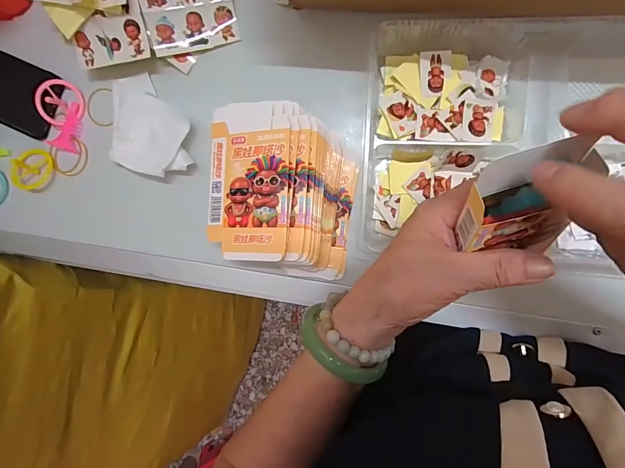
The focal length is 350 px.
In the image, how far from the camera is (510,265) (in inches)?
7.95

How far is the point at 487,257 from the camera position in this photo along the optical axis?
208 millimetres

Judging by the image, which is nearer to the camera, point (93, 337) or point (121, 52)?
point (121, 52)

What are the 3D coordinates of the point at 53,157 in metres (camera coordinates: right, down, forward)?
(-0.302, -0.089, 0.405)

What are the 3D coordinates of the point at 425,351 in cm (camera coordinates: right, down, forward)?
(10.6, 11.0, 32.6)

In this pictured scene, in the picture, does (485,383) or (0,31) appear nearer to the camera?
(485,383)

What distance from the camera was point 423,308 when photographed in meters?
0.217

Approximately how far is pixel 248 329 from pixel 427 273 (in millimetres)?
834

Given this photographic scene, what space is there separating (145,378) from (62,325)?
23.6 centimetres

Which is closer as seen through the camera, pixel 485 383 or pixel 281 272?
pixel 485 383

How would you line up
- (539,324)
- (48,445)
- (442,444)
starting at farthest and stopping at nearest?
(48,445) → (539,324) → (442,444)

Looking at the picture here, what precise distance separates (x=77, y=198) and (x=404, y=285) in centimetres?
39.3

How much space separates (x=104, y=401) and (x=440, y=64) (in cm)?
67.4

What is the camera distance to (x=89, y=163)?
15.99 inches

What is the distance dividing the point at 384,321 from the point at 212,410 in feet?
2.734

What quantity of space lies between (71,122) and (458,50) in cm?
42.0

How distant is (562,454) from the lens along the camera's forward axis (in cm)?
19.2

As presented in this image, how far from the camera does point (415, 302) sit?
0.713 feet

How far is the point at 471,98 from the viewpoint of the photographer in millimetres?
325

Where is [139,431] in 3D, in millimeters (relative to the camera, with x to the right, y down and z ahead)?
(-335, 384, 673)

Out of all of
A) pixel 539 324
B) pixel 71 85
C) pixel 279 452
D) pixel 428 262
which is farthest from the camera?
pixel 71 85

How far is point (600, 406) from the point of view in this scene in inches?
8.18

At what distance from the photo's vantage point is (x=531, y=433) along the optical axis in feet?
0.662
